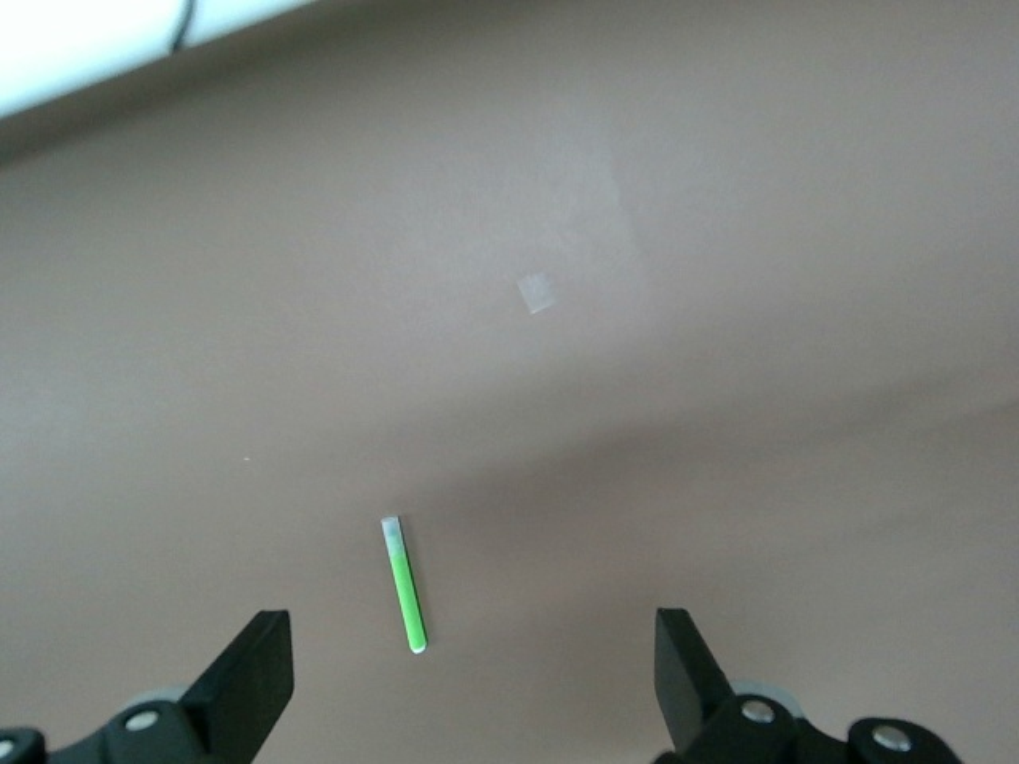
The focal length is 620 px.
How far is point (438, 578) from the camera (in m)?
0.571
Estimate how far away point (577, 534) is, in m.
0.557
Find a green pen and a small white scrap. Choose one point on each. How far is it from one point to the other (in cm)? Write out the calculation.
Green pen: at (390, 524), depth ~ 56.4 cm
Small white scrap: at (535, 285), depth ~ 52.9 cm
Gap across the image ~ 25.0 cm
Depth gap = 56.4 - 52.9 = 3.5 cm
Total distance = sqrt(gap across the image**2 + depth gap**2) = sqrt(25.0**2 + 3.5**2) = 25.2 cm
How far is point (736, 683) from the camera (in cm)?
56.0
